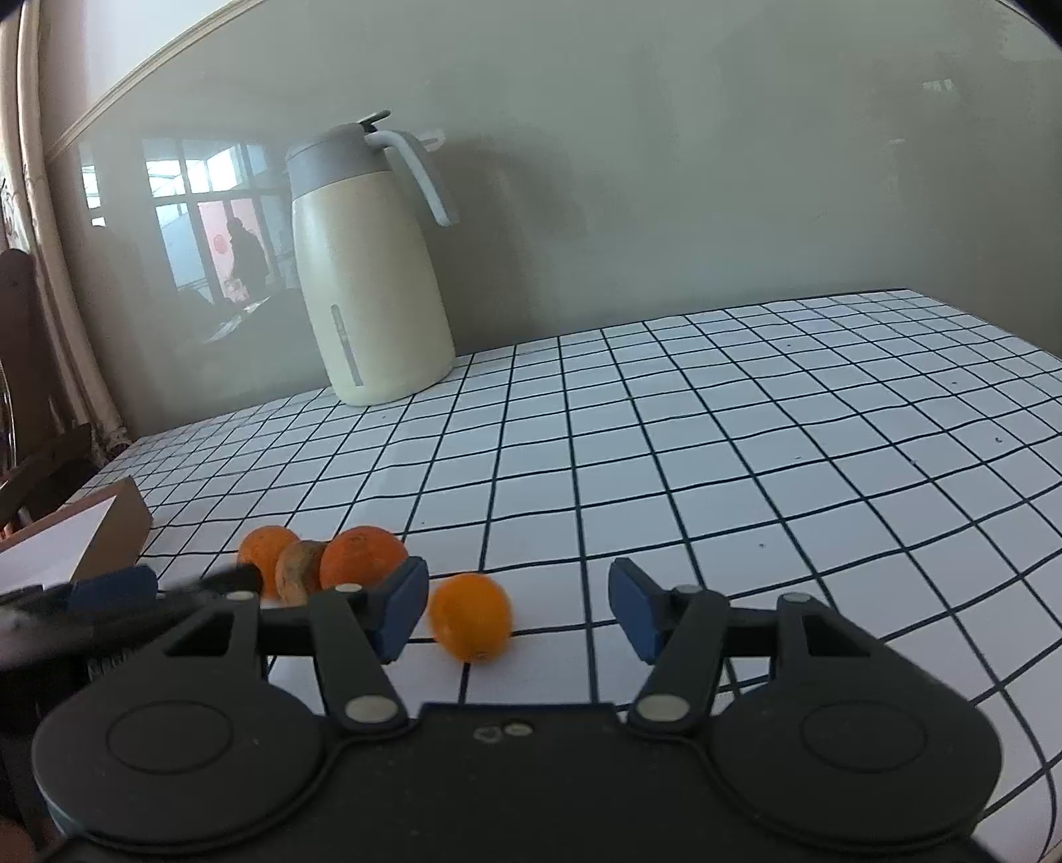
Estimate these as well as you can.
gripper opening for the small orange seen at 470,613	3 centimeters
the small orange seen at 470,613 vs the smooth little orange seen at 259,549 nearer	The small orange
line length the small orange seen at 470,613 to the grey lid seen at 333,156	40 centimeters
